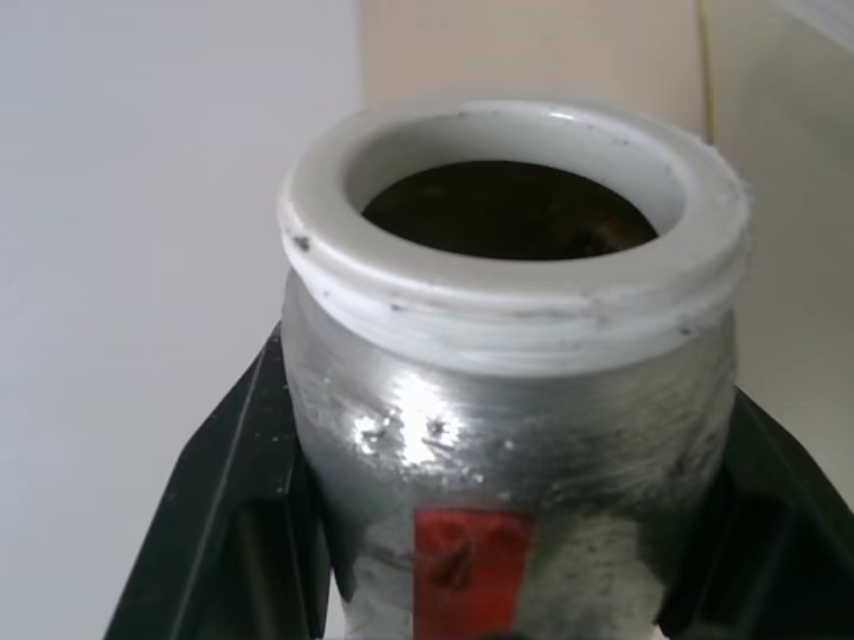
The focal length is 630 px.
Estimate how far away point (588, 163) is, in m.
0.065
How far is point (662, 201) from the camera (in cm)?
6.1
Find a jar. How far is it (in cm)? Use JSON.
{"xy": [544, 398], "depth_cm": 5.2}
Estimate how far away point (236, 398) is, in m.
0.068
